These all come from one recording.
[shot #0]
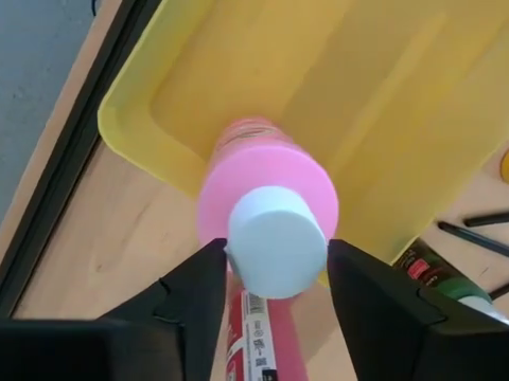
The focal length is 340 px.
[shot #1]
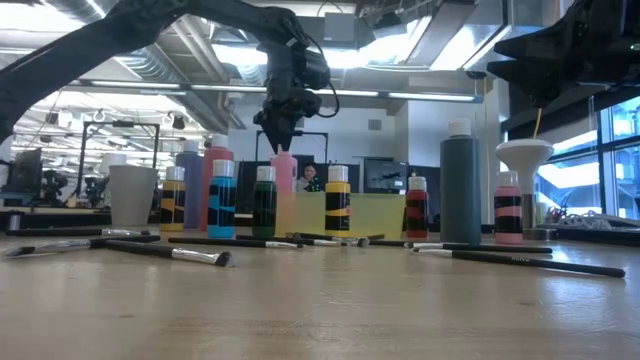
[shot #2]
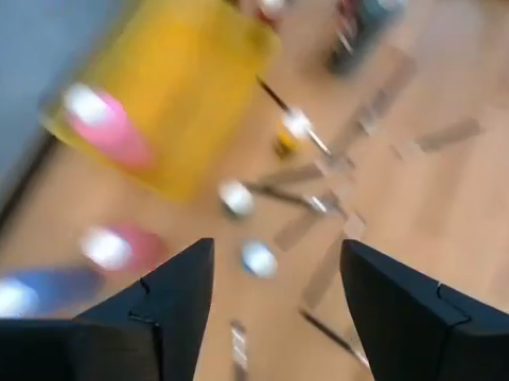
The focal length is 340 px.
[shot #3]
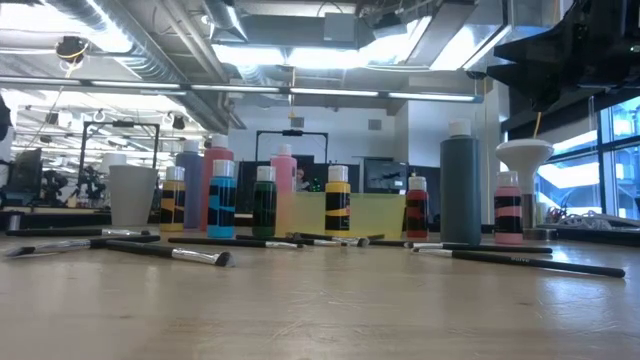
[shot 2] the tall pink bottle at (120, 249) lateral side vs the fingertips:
left
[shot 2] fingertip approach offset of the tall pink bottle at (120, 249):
0.168m
